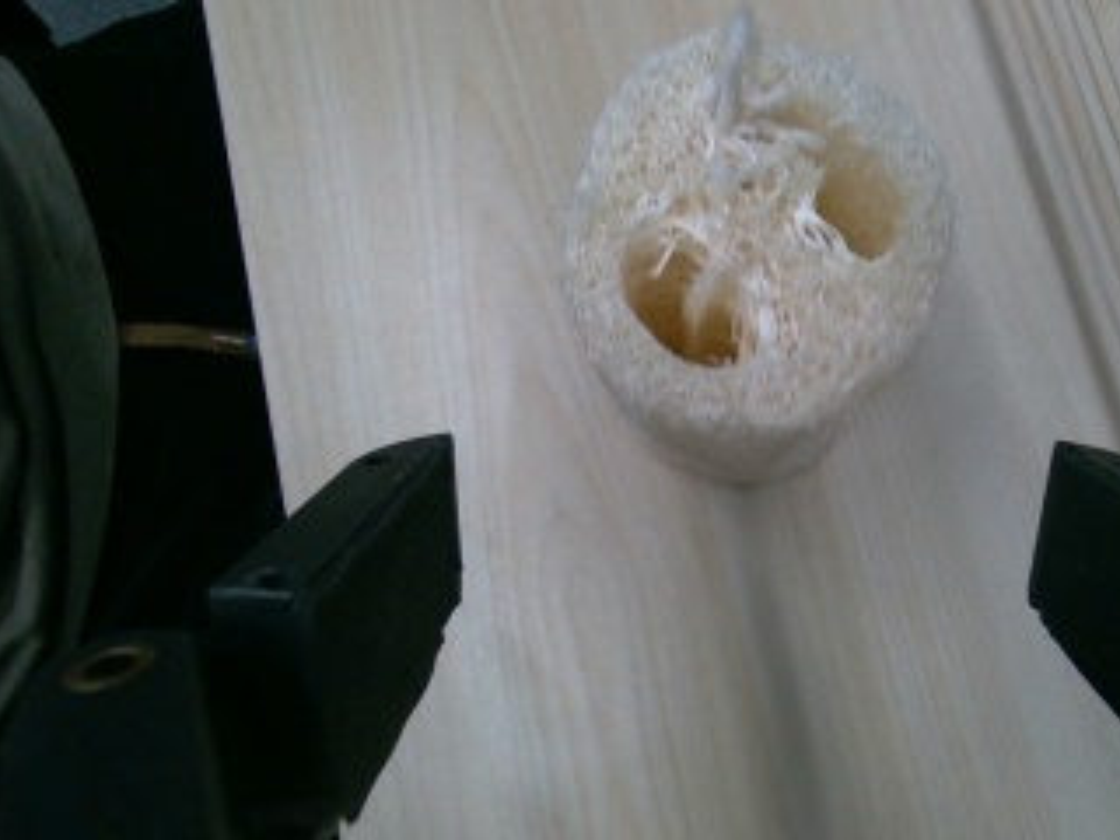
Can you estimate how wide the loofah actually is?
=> About 6 cm.
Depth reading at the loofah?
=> About 12 cm.
